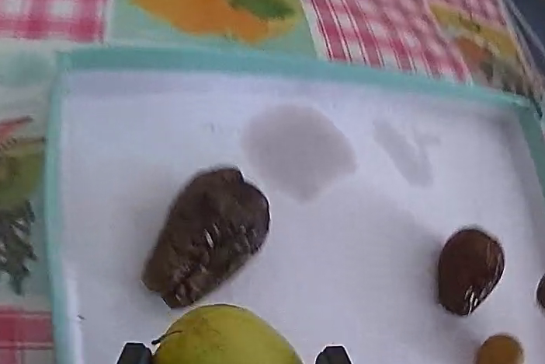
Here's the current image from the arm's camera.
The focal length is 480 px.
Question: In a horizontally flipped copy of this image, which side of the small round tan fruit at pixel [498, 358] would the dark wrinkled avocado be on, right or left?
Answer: Right

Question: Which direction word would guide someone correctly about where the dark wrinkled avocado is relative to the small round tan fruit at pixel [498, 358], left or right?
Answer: Left

